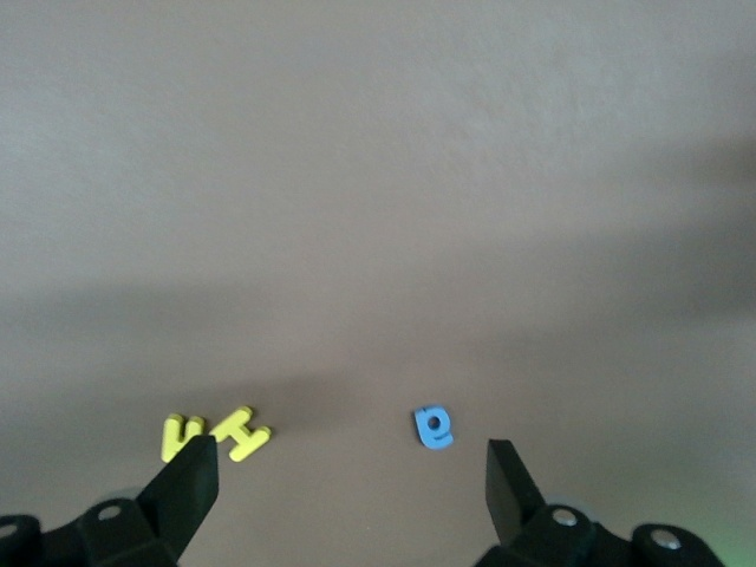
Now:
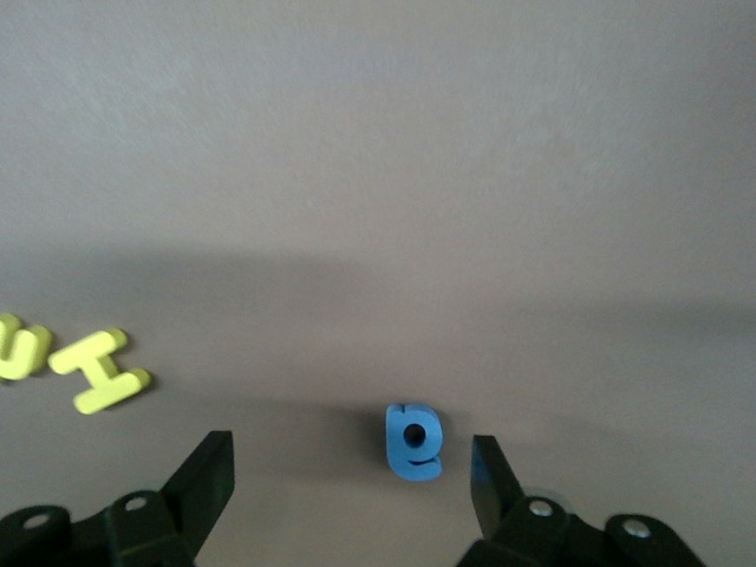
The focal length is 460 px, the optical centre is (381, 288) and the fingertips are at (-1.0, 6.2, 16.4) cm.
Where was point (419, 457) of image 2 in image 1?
[439, 434]
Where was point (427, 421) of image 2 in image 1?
[439, 413]
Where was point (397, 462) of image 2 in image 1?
[427, 440]
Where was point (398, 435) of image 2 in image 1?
[424, 425]
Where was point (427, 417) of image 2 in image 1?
[439, 411]
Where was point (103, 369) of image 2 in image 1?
[243, 432]
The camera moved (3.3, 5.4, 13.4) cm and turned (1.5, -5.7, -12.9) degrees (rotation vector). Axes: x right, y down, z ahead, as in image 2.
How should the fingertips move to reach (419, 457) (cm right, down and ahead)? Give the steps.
Same point in image 1: (439, 434)
Lens distortion: small
Without the rotation = (439, 434) rotated by (-1.5, 5.7, 12.9) degrees = (450, 464)
Disparity in x = 450 - 419 = 31 px
Pixels from centre = 450 - 381 = 69 px
Depth = (focal length * move right - pixels from centre * move ahead) / disparity = (460 * 3.3 - 69 * 13.4) / 31 = (1518 - 924.6) / 31 = 593.4 / 31 = 19.1 cm
Right of the camera = (x - centre x) * depth / focal length = (419 - 381) * 19.1 / 460 = 1.6 cm
Down from the camera = (y - centre y) * depth / focal length = (457 - 288) * 19.1 / 460 = 7.0 cm
Offset = (right, down, depth) - fingertips = (1.6, 7.0, 19.1) - (-1.0, 6.2, 16.4) = (2.6, 0.8, 2.7) cm
Between the fingers? no
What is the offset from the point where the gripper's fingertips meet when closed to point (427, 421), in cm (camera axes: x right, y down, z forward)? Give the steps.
Same point in image 1: (439, 413)
Lens distortion: small
Without the rotation = (439, 413) rotated by (-1.5, 5.7, 12.9) degrees = (455, 443)
Disparity in x = 455 - 427 = 28 px
Pixels from centre = 455 - 381 = 74 px
Depth = (focal length * move right - pixels from centre * move ahead) / disparity = (460 * 3.3 - 74 * 13.4) / 28 = (1518 - 991.6) / 28 = 526.4 / 28 = 18.8 cm
Right of the camera = (x - centre x) * depth / focal length = (427 - 381) * 18.8 / 460 = 1.9 cm
Down from the camera = (y - centre y) * depth / focal length = (421 - 288) * 18.8 / 460 = 5.4 cm
Offset = (right, down, depth) - fingertips = (1.9, 5.4, 18.8) - (-1.0, 6.2, 16.4) = (2.9, -0.8, 2.4) cm
Between the fingers? no
